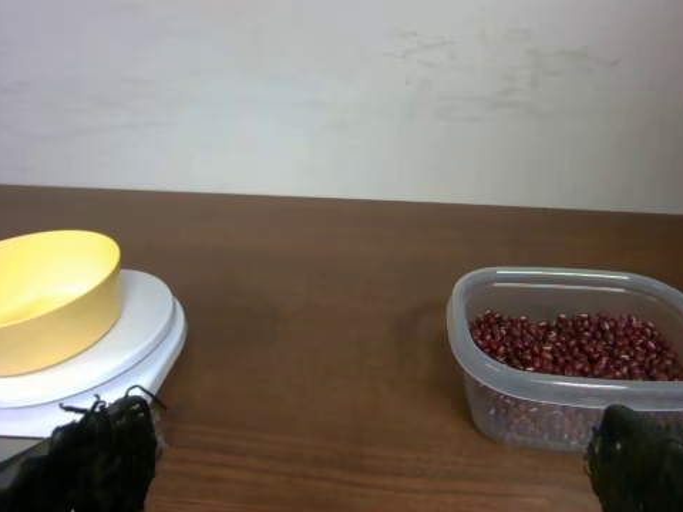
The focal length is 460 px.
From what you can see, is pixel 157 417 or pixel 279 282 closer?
pixel 157 417

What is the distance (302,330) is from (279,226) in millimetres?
202

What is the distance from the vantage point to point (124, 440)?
0.288ft

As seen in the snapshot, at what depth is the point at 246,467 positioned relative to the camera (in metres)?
0.279

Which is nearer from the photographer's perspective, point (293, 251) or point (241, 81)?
point (293, 251)

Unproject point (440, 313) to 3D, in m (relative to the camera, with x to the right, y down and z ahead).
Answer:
(0.088, 0.051, 0.403)

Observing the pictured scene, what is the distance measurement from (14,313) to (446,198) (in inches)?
18.56

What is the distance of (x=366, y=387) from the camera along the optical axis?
1.081ft

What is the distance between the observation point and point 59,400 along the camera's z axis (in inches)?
11.52

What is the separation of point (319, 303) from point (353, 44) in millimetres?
310

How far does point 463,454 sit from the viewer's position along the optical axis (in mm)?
279

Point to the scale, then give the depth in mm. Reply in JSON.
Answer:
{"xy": [76, 380], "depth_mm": 297}

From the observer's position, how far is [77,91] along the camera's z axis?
60.9cm

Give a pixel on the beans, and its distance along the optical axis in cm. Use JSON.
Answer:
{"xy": [584, 343], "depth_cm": 30.0}

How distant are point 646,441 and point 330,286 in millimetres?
377

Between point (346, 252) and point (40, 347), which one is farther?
point (346, 252)

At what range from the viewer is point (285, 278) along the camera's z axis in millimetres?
461

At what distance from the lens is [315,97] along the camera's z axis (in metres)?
0.569

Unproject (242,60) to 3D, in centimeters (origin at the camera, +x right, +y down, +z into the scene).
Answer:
(-11.7, -23.3, 56.0)
